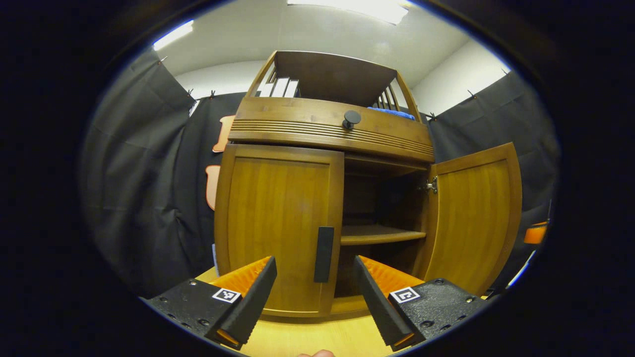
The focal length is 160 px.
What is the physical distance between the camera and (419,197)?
38.8cm

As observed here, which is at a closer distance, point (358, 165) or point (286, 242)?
point (286, 242)

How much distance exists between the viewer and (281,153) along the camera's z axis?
324 millimetres

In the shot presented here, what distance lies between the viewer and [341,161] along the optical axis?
34.1cm

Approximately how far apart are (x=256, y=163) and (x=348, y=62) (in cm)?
66.3

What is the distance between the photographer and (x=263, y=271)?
109 millimetres

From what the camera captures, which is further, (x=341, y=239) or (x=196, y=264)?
(x=196, y=264)

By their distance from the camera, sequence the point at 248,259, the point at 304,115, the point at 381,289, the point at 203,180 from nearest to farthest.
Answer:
1. the point at 381,289
2. the point at 248,259
3. the point at 304,115
4. the point at 203,180

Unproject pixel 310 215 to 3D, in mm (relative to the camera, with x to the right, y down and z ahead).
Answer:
(-10, 80, 315)

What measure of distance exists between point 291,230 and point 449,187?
1.224ft

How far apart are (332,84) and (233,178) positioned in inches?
28.86

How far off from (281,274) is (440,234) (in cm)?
38.6

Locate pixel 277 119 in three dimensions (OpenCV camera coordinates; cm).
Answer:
(-8.7, -16.1, 33.0)

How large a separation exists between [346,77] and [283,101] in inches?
20.02

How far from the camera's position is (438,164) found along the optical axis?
31.5 centimetres

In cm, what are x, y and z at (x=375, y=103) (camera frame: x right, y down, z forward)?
(35.4, -52.2, 78.6)

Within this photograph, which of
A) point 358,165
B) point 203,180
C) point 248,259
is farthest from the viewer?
point 203,180

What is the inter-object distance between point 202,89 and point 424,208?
2.238m

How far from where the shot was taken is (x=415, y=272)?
32.5cm

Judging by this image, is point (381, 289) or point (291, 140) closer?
point (381, 289)

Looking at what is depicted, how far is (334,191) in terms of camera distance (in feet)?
1.079

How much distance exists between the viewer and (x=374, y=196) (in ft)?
2.177

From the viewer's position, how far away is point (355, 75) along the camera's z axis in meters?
0.595
